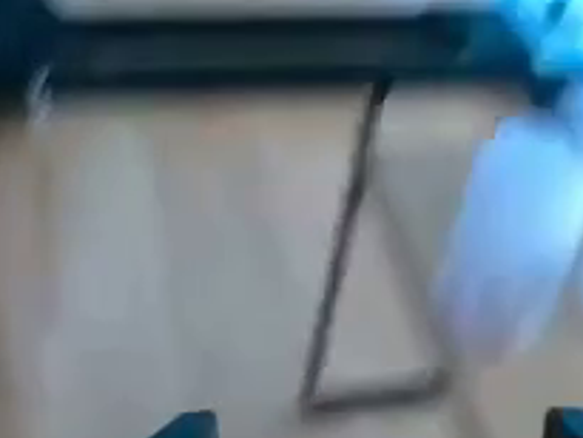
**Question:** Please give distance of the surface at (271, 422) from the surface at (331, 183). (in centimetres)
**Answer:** 16.9

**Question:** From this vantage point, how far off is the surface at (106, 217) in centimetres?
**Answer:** 48.5

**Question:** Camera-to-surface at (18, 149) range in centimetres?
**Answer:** 51.4

